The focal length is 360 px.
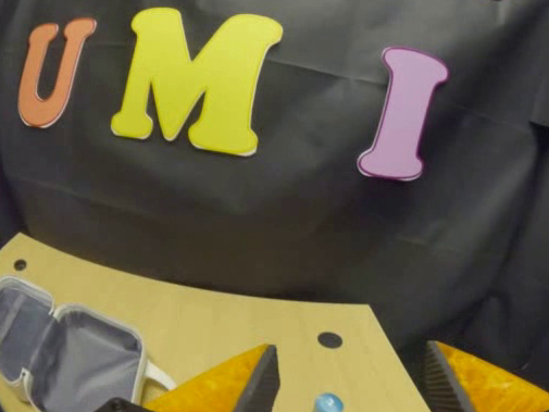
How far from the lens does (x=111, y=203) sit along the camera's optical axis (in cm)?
76.0

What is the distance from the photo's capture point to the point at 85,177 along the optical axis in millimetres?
738

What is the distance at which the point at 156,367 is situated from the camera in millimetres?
517

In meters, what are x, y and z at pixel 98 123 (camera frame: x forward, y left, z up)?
(0.703, 0.396, 0.206)

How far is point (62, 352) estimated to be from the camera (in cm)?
47.2

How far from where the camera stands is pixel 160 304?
747mm

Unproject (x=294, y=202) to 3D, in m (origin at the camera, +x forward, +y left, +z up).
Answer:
(0.750, -0.041, 0.009)

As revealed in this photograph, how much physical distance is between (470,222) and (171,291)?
765 mm

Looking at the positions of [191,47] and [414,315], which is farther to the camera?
[414,315]

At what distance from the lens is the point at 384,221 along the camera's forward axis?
788mm

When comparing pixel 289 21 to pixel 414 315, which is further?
pixel 414 315

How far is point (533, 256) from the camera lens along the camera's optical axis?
76.2 cm

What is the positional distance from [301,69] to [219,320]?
24.11 inches

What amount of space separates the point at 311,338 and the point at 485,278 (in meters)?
0.55

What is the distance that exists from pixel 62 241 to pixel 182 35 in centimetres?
61.1

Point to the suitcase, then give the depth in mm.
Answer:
(58,352), 467 mm

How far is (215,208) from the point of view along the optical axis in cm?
75.4
